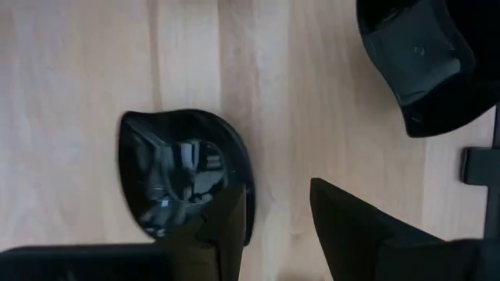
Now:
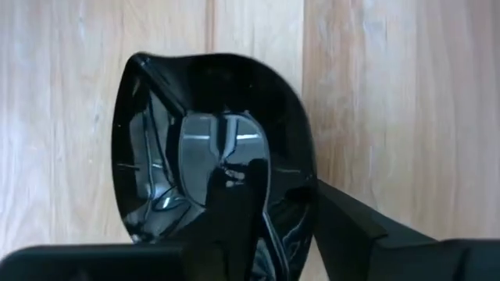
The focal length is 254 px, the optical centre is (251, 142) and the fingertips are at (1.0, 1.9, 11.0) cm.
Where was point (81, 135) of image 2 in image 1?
[61, 155]
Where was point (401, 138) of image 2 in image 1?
[281, 140]
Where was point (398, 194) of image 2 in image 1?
[281, 167]
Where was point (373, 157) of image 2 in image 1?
[266, 145]
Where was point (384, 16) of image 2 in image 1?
[271, 76]
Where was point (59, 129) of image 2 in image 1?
[40, 151]
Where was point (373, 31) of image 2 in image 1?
[264, 85]
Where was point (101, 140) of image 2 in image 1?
[78, 159]
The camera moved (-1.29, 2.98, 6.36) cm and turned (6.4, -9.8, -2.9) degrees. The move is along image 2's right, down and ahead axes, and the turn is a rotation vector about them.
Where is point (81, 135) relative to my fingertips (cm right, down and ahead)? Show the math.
Same point in image 1: (61, 155)
Lens distortion: small
Corrected for the turn = (61, 155) rotated by (-6.4, 9.8, 2.9) degrees = (119, 173)
Disparity in x = 119 - 81 = 38 px
Pixels from centre = 119 - 251 = -132 px
Depth = (focal length × move right - pixels from centre × move ahead) / disparity = (254 × (-1.29) - (-132) × 6.36) / 38 = (-327.66 - (-839.52)) / 38 = 511.86 / 38 = 13.5 cm
Right of the camera ≈ -9.2 cm
Down from the camera ≈ -0.4 cm
From the fingertips = (right, down, depth) - fingertips = (-9.2, -0.4, 13.5) - (1.0, 1.9, 11.0) = (-10.2, -2.3, 2.5) cm
If I closed now, would that point be between the fingertips? no
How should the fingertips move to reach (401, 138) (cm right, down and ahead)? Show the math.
Same point in image 1: (281, 140)
Lens distortion: small
Corrected for the turn = (281, 140) rotated by (-6.4, 9.8, 2.9) degrees = (326, 172)
Disparity in x = 326 - 401 = -75 px
Pixels from centre = 326 - 251 = 75 px
Depth = (focal length × move right - pixels from centre × move ahead) / disparity = (254 × (-1.29) - 75 × 6.36) / (-75) = (-327.66 - 477) / (-75) = -804.66 / (-75) = 10.7 cm
Right of the camera = (x - centre x) × depth / focal length = (401 - 251) × 10.7 / 254 = 6.3 cm
Down from the camera = (y - centre y) × depth / focal length = (138 - 142) × 10.7 / 254 = -0.2 cm
From the fingertips = (right, down, depth) - fingertips = (6.3, -0.2, 10.7) - (1.0, 1.9, 11.0) = (5.3, -2.1, -0.3) cm
If I closed now, would that point be between the fingertips? no
